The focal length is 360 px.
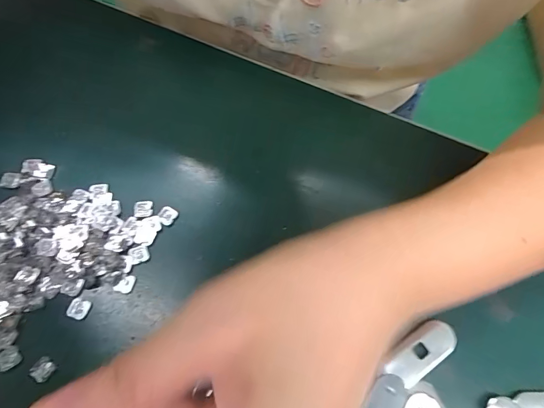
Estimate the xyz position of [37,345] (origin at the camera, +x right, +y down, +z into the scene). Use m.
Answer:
(-0.126, 0.076, 0.195)

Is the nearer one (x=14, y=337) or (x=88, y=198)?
(x=14, y=337)

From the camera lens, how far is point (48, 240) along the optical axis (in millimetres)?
208

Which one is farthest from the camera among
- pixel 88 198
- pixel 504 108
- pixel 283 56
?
pixel 504 108

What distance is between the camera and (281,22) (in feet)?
0.768

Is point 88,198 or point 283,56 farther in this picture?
point 283,56

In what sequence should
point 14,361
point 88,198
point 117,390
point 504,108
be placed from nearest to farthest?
1. point 117,390
2. point 14,361
3. point 88,198
4. point 504,108

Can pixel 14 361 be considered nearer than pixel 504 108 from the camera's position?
Yes

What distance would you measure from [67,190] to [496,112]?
0.672 m

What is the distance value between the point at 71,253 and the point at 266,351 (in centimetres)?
15.7

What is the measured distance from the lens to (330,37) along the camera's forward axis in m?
0.226

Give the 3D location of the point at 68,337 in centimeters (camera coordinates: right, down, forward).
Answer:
(-11.0, 7.2, 19.8)

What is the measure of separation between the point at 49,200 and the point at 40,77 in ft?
0.428

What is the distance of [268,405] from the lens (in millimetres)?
95

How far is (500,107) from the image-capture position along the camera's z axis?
2.036ft

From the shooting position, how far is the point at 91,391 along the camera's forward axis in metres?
0.101

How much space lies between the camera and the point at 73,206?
0.219 meters

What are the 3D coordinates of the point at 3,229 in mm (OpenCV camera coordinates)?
(-155, 15, 211)

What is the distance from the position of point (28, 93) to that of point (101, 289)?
18.3 cm

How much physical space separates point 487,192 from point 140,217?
0.185 meters

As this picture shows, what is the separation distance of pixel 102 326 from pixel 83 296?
20mm

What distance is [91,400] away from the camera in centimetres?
10.0

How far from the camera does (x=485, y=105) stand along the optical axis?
632 millimetres
